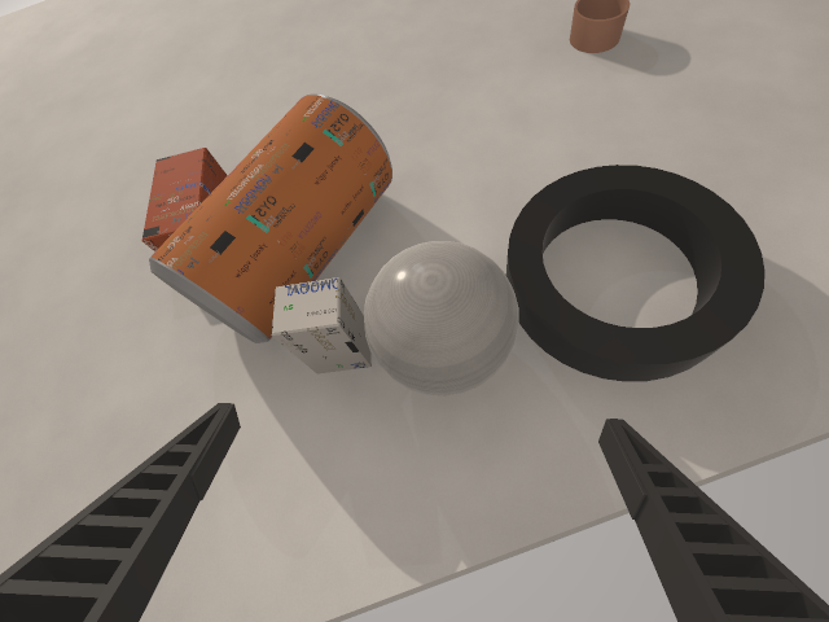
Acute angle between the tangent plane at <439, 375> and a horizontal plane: 66°
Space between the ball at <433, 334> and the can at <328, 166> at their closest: 4 centimetres
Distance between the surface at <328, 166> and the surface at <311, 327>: 8 centimetres
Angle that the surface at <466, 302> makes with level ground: 26°
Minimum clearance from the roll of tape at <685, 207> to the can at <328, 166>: 7 centimetres
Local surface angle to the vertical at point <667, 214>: 0°
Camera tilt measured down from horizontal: 62°
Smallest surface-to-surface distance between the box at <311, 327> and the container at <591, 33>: 25 centimetres
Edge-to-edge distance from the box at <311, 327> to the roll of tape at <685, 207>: 7 centimetres
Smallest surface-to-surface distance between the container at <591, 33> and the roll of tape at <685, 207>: 13 centimetres
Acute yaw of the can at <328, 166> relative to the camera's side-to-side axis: 58°
